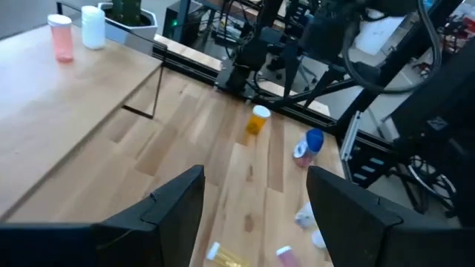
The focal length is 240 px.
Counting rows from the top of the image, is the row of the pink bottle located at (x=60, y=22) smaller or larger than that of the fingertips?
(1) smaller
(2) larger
(1) smaller
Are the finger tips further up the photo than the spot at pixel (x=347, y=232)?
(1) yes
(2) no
(1) yes
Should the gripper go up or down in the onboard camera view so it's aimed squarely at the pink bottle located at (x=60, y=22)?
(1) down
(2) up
(2) up
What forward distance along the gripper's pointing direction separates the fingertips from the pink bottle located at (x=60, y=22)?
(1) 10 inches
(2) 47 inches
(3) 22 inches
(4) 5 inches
(1) 10 inches
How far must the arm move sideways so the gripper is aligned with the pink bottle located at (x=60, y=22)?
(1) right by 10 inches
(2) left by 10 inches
(2) left by 10 inches
